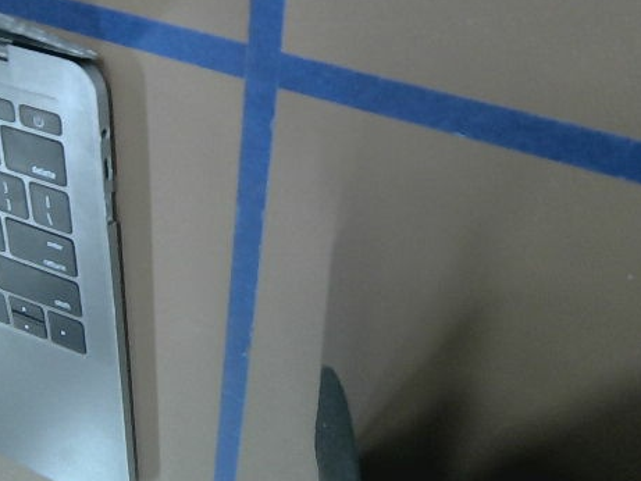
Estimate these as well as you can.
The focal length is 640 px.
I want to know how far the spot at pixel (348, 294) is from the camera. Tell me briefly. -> Its depth is about 20 cm.
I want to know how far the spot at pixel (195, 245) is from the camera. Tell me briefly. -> Its depth is about 21 cm.
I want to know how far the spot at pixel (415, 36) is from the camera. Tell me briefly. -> Its depth is about 15 cm.
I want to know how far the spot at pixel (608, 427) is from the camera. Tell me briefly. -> Its depth is about 19 cm.
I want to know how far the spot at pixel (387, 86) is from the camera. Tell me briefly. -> Its depth is about 16 cm.
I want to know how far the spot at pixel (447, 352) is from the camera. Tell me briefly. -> Its depth is about 19 cm.
